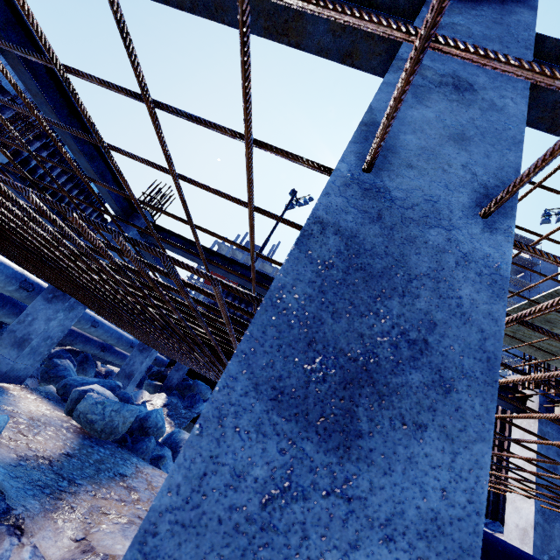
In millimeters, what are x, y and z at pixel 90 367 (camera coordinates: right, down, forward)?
(-7918, 3676, 11703)

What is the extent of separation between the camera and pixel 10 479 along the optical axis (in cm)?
264

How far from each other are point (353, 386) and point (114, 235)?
41.6 inches

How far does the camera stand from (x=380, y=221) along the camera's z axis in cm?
87

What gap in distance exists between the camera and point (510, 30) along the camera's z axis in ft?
4.91

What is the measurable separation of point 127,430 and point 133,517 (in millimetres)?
3347

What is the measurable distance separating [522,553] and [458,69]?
11.7ft

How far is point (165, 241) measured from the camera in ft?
7.93

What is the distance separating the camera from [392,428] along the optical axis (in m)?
0.62

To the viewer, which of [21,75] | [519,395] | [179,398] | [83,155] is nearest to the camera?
[21,75]

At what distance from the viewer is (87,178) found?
6.80 feet

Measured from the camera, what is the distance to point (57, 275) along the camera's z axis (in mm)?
3373

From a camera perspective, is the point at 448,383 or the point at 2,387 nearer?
the point at 448,383

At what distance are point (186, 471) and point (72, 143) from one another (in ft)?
19.5

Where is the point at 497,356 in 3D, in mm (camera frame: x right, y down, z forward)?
(548, 193, 706)

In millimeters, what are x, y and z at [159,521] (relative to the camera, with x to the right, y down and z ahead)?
(-224, 451, 522)

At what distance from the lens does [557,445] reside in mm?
2211

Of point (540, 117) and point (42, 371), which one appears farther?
point (42, 371)

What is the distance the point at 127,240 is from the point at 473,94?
1.63m

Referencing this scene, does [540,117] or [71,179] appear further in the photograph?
[71,179]

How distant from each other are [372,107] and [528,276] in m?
53.6

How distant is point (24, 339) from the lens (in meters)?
5.39

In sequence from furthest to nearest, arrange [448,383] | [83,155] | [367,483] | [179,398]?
1. [179,398]
2. [83,155]
3. [448,383]
4. [367,483]
